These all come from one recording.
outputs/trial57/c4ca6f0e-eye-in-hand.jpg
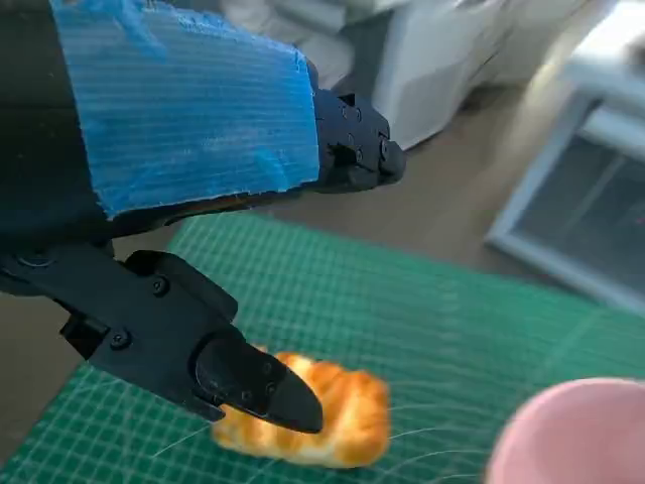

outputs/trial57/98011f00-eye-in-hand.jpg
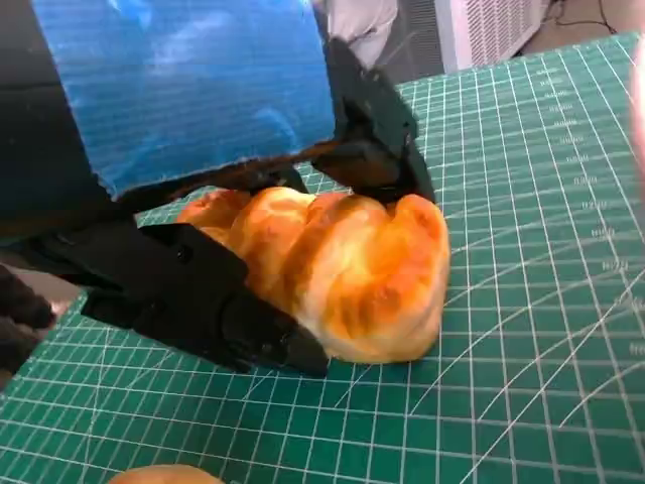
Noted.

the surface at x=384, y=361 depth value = 131mm
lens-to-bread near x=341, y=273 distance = 127mm
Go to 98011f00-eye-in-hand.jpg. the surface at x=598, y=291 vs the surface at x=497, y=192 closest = the surface at x=598, y=291
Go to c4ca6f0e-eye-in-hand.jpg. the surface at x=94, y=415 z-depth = 253mm
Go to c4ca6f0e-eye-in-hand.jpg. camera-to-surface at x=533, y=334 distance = 351mm
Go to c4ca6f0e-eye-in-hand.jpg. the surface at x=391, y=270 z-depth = 382mm
